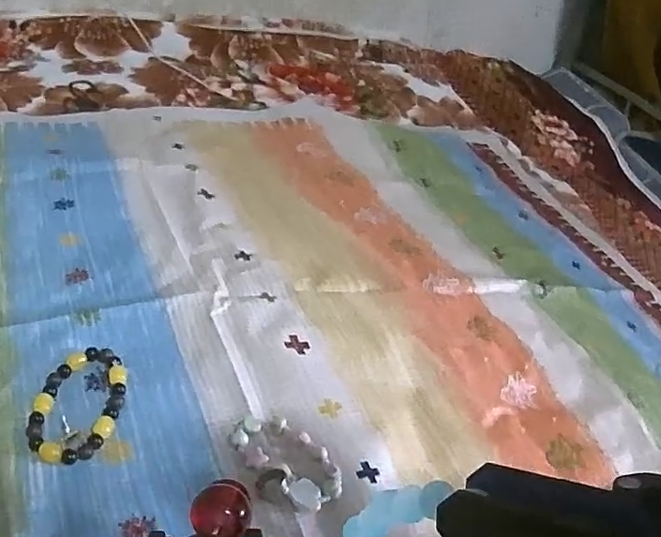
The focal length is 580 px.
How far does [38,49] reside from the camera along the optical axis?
0.81m

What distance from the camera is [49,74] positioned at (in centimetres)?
76.2

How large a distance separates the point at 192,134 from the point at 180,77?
18.9 cm

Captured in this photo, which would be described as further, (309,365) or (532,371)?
(532,371)

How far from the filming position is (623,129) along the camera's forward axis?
117.0 centimetres

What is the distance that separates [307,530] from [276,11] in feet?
3.19

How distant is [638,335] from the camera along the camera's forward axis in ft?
2.03

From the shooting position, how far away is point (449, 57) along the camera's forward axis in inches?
46.03

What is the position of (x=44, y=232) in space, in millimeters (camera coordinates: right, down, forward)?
(-247, -40, 465)

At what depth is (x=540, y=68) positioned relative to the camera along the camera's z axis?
1341mm

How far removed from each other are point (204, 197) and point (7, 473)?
0.36 metres

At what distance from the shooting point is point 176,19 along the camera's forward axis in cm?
93.4

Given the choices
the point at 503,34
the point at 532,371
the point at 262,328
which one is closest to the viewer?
the point at 262,328

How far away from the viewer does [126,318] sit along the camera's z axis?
0.40 m

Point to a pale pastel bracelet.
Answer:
[288, 463]

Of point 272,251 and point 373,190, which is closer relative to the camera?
point 272,251

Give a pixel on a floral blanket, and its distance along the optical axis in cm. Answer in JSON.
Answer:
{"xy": [100, 65], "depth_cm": 80.9}

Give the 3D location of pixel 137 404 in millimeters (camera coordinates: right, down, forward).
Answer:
(-120, 83, 337)

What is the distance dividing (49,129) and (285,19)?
0.57 meters
